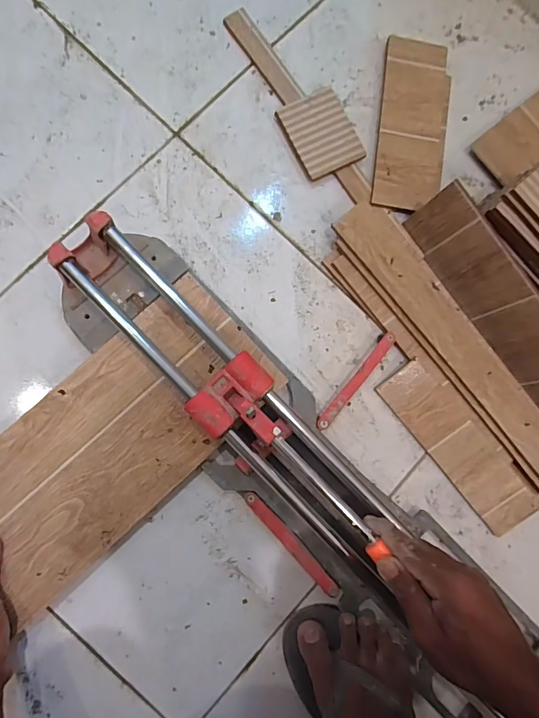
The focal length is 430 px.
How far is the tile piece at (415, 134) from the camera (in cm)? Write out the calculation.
Edge pixels: (421, 41), (403, 211)
Actual span: about 21.9 cm
Span in pixels = sqrt((421 - 403)^2 + (211 - 41)^2) = 171 px
Depth = focal length * actual span / span in pixels = 430 * 21.9 / 171 = 55.1 cm
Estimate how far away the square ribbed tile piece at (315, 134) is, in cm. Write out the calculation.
Edge pixels: (302, 98), (340, 169)
Actual span: about 10.1 cm
Span in pixels = sqrt((340 - 302)^2 + (169 - 98)^2) = 81 px
Depth = focal length * actual span / span in pixels = 430 * 10.1 / 81 = 53.6 cm
